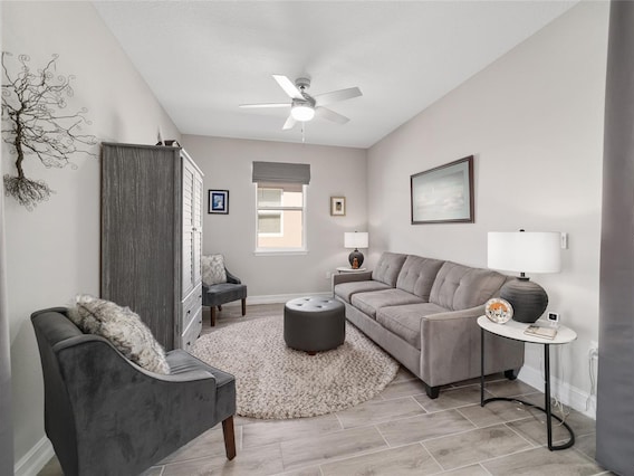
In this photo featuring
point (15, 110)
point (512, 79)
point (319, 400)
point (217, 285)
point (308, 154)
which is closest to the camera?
point (15, 110)

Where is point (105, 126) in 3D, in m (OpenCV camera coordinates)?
(-1.58, -0.83, 2.26)

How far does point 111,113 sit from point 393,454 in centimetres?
305

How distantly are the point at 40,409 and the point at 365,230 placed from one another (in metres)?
4.73

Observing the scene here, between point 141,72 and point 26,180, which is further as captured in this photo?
point 141,72

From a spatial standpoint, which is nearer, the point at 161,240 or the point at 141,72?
the point at 161,240

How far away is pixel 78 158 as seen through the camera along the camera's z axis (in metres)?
1.92

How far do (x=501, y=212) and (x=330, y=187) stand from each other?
10.1 feet

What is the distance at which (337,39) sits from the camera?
2418mm

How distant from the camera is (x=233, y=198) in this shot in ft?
16.2

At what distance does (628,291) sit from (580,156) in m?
1.03

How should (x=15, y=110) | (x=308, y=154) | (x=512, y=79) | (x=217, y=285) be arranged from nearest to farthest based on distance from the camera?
(x=15, y=110), (x=512, y=79), (x=217, y=285), (x=308, y=154)

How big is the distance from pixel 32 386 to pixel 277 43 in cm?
278

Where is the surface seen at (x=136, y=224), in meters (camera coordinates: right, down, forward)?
(-1.32, -0.10, 2.21)

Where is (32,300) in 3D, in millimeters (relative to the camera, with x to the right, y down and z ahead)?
(-1450, 316, 1543)

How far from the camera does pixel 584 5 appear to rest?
6.59 ft

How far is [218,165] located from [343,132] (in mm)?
2069

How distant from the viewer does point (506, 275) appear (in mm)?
2599

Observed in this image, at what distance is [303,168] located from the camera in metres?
5.16

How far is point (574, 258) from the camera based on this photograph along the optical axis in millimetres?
2084

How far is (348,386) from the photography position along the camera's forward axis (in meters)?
2.35

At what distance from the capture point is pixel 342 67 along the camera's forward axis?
2812 mm

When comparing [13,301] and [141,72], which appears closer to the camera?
[13,301]
